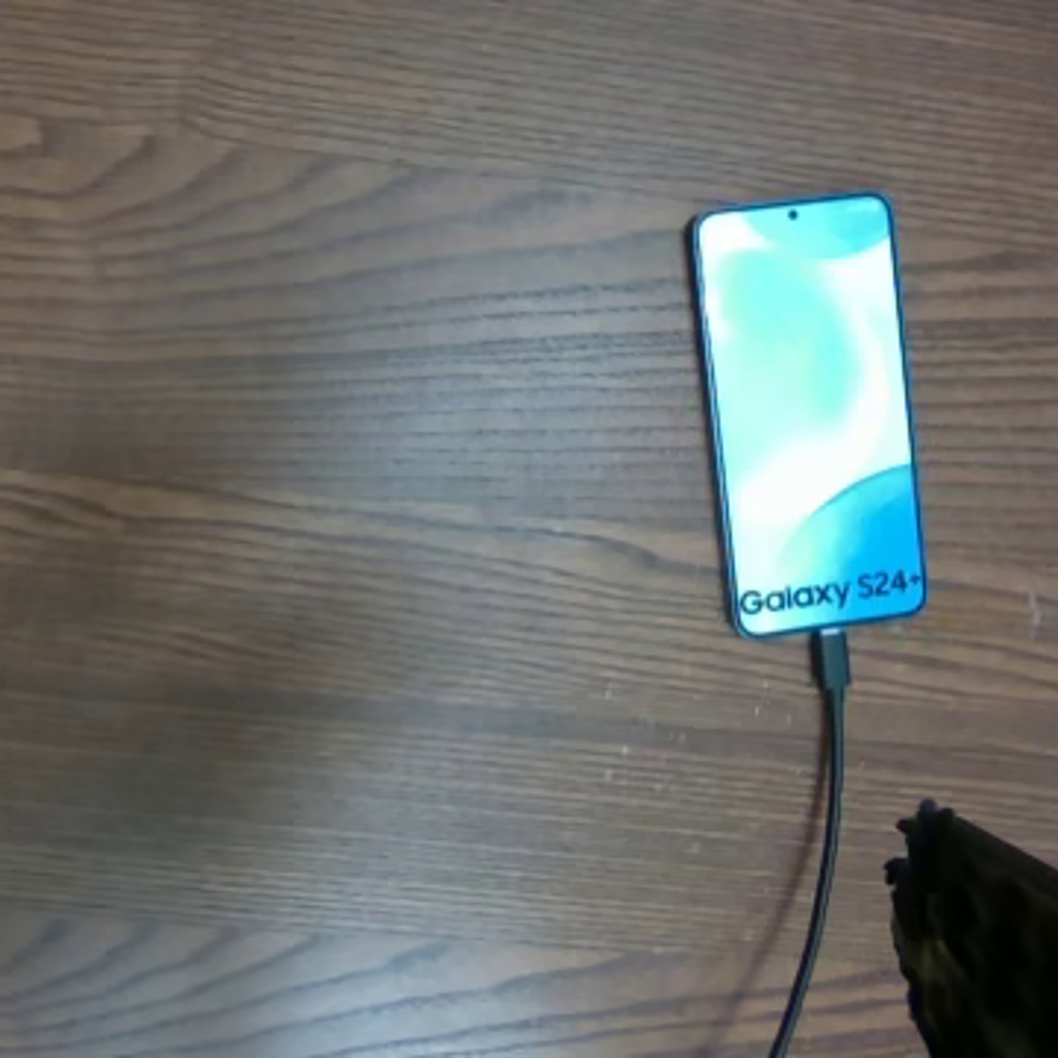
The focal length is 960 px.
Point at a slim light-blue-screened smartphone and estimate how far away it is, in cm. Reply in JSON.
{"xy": [794, 260], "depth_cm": 34.4}
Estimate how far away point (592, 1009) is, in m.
0.367
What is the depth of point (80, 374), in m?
0.336
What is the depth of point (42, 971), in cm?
35.0
